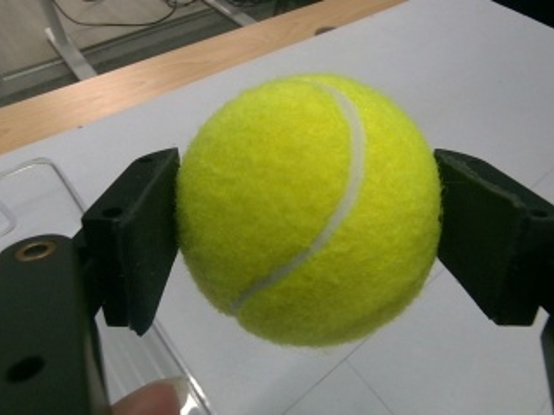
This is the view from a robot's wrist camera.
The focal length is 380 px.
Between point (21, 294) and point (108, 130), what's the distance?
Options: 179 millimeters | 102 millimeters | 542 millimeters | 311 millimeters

311 millimeters

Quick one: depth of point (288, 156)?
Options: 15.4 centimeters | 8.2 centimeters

8.2 centimeters

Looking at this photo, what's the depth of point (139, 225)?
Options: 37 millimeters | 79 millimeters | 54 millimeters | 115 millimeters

79 millimeters

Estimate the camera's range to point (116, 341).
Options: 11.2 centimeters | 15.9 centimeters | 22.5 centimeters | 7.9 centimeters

22.5 centimeters

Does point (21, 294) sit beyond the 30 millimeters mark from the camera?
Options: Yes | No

Yes

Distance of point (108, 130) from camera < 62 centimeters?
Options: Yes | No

Yes

